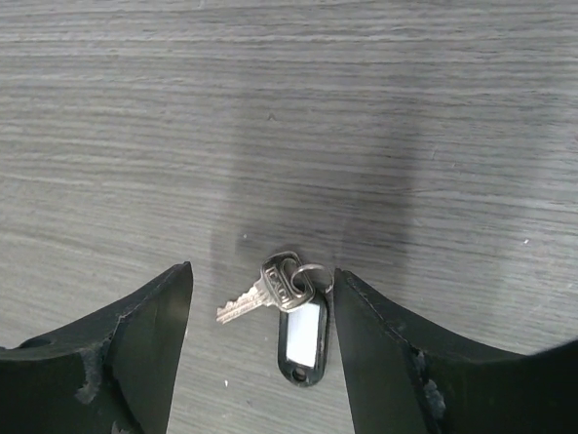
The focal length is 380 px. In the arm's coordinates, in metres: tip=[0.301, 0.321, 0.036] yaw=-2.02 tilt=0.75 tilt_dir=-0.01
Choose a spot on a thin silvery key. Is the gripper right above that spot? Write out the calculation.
Thin silvery key: pixel (273, 290)
Where the gripper would land: (275, 268)
Gap right in the image ≈ -0.001 m
Gap up in the image ≈ -0.010 m
Image right, in the arm's axes = (cos(yaw), sin(yaw)) = (cos(-2.02), sin(-2.02)) = (-0.434, -0.901)
Image up, in the arm's axes = (-sin(yaw), cos(yaw)) = (0.901, -0.434)
Move = gap right × image right + gap up × image up = -0.001 × (-0.434, -0.901) + (-0.010) × (0.901, -0.434) = (-0.009, 0.005) m
Goal = tip + move = (0.301, 0.321) + (-0.009, 0.005) = (0.292, 0.326) m
Length of the move = √((-0.009)² + 0.005²) = 0.010 m
Lined up (within 0.02 m)? 0.010 < 0.02, so yes
